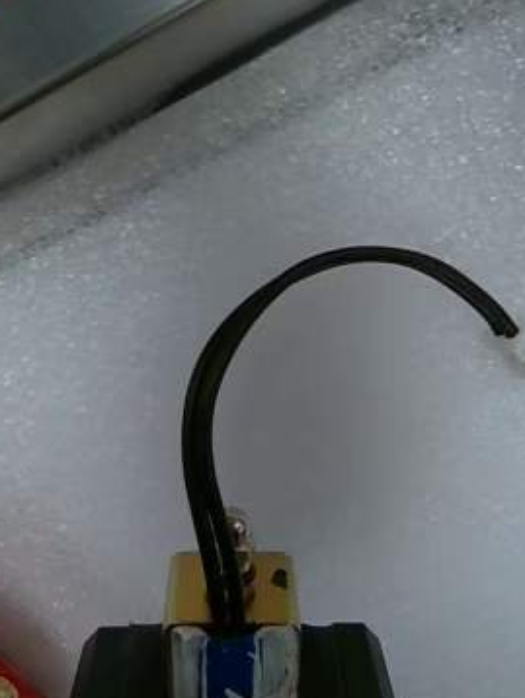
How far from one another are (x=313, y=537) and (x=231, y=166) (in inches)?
2.25

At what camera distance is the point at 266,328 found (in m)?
0.109

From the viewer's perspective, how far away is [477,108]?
3.89 inches

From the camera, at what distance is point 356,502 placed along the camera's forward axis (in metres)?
0.118

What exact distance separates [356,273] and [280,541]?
0.043 m

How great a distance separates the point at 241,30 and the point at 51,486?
7.1 cm

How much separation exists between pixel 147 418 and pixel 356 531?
3.6 centimetres

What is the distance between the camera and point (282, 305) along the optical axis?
107mm

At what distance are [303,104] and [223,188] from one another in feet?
0.050

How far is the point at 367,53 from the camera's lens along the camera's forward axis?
0.096 meters

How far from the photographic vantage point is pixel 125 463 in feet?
0.377

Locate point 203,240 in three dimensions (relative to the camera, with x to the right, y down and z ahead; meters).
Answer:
(-0.008, -0.015, 0.104)

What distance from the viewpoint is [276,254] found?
0.105m

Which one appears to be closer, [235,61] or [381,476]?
[235,61]

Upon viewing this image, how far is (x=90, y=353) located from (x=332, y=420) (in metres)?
0.036

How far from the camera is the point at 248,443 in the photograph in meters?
0.114

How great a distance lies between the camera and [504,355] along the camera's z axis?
0.110 metres

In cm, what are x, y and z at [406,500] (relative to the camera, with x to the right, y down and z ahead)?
(2.2, 2.2, 11.8)

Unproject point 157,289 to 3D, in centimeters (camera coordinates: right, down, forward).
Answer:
(-1.5, -0.8, 10.6)
